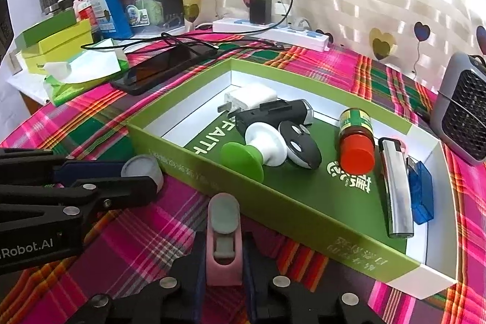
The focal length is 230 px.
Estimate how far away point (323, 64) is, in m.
0.297
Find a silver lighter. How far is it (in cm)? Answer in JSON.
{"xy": [400, 223], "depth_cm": 11.4}
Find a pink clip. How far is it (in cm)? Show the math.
Location: (223, 221)
Edges: (206, 239), (241, 239)
Span in the image = 241 - 206 = 35 px
True span: about 1.7 cm
Depth = focal length * true span / span in the image = 230 * 1.7 / 35 = 11.2 cm
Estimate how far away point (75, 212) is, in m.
0.073
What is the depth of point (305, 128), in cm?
18.3
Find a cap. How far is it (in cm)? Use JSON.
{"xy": [358, 150], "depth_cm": 13.5}
